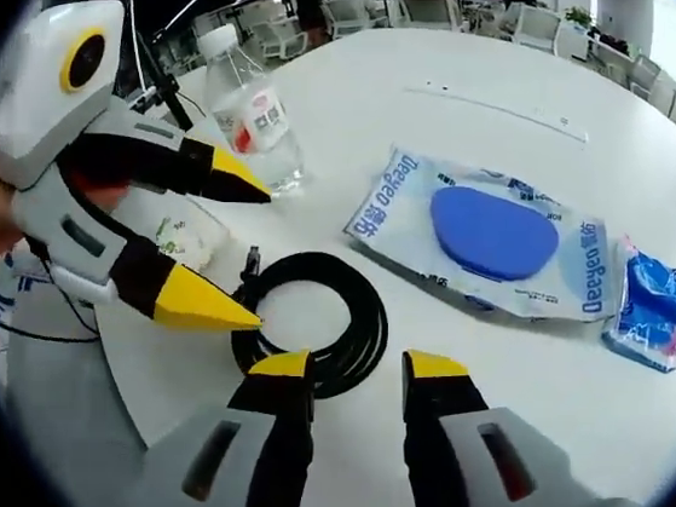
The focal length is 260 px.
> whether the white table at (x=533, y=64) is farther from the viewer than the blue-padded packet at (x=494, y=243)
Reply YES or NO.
YES.
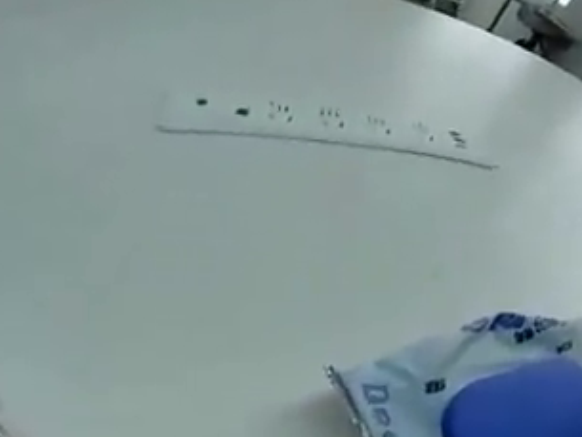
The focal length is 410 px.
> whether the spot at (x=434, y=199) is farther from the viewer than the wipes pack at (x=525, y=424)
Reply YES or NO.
YES.
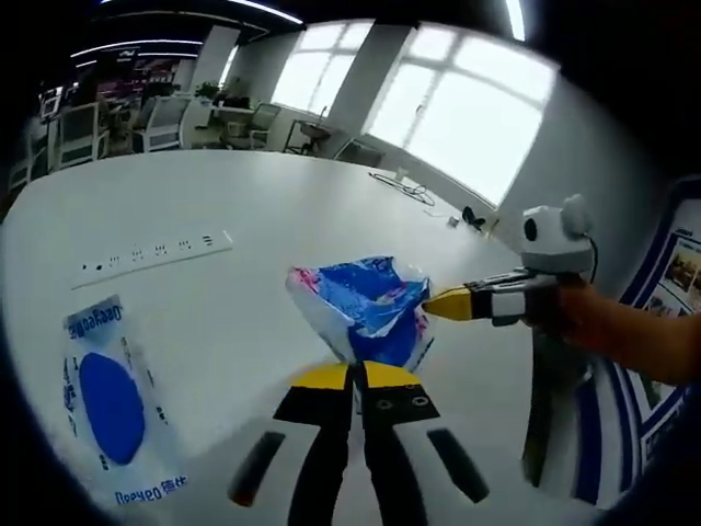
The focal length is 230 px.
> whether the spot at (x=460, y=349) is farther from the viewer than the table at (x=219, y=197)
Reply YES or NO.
NO.
